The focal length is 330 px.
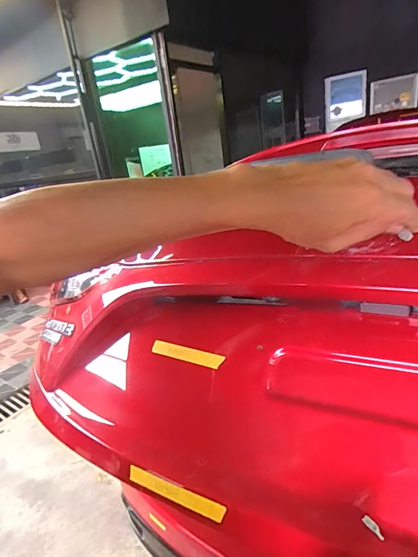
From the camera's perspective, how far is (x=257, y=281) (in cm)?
37.8

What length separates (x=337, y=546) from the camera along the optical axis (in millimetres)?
311

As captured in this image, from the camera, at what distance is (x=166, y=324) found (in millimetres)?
512

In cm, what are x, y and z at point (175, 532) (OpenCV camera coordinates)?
(-8.3, 62.9, 82.8)

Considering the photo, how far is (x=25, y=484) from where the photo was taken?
68.97 inches

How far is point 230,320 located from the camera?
0.484 m

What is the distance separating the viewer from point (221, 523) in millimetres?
355

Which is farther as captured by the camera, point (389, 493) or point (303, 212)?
point (389, 493)

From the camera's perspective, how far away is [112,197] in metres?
0.256

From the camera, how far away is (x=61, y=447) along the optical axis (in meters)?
1.855

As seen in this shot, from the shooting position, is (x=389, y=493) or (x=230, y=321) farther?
(x=230, y=321)

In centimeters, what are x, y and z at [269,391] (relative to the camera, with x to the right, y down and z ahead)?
(7.2, 13.4, 39.7)

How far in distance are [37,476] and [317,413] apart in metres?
1.964

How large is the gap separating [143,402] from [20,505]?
1.702 meters

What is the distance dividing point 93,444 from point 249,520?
9.49 inches

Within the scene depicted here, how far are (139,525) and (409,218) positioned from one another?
1109 millimetres

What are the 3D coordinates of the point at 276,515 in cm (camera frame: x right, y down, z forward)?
(6.9, 24.2, 34.2)

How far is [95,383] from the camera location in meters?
0.550

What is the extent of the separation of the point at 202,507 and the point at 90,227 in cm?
32.6

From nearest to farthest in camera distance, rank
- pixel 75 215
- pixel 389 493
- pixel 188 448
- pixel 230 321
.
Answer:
pixel 75 215
pixel 389 493
pixel 188 448
pixel 230 321

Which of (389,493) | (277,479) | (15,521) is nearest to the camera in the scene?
(389,493)

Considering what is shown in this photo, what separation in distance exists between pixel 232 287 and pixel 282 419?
162mm

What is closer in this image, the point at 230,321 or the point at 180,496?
the point at 180,496
